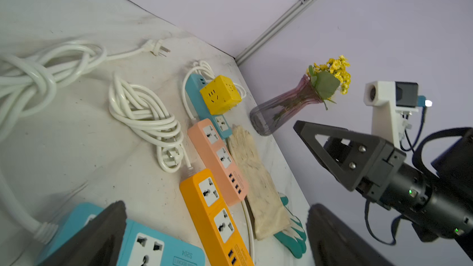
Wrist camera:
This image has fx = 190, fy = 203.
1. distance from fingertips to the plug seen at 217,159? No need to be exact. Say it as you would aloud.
twenty-six centimetres
